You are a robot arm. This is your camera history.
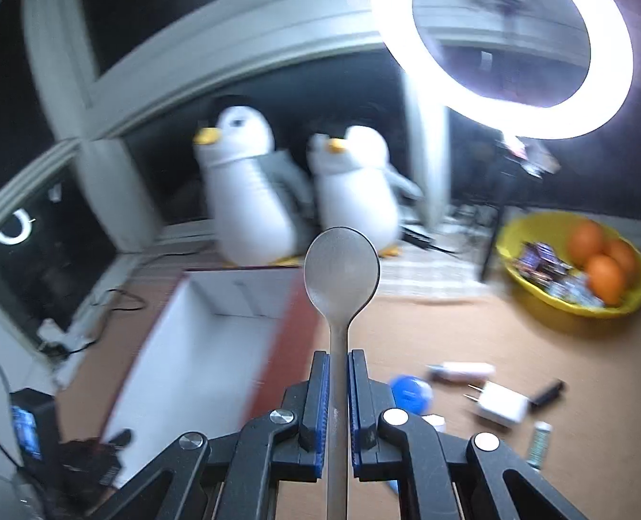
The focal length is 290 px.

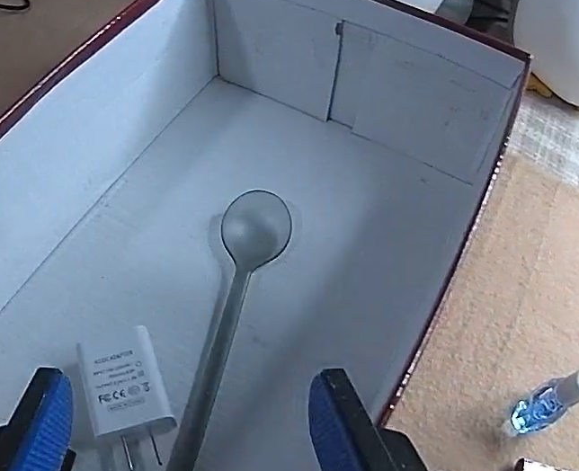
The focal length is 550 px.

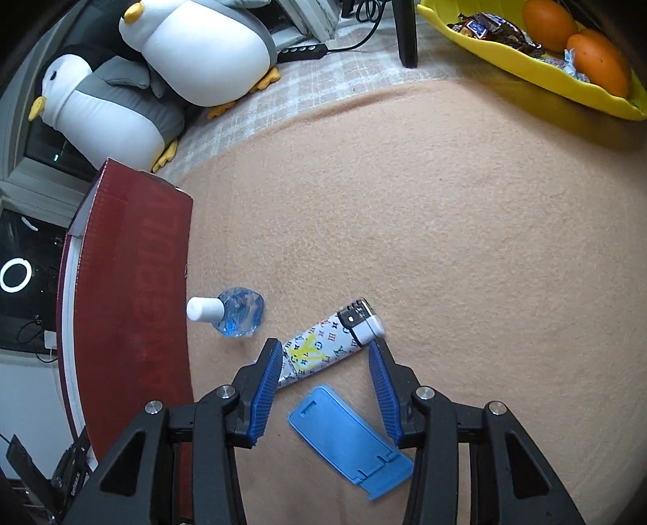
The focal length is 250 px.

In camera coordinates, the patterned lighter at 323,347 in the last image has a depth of 0.129 metres.
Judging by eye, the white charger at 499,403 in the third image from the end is 0.229 metres from the camera.
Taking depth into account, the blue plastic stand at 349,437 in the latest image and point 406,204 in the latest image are 0.138 metres apart.
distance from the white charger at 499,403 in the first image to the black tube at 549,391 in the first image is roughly 0.069 metres
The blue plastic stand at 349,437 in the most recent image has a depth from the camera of 0.120 metres.
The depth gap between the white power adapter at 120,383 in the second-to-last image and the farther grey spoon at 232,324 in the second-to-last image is 0.045 metres.
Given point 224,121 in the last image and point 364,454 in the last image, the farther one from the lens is point 224,121 in the last image.
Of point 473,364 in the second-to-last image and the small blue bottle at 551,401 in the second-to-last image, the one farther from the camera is point 473,364 in the second-to-last image.
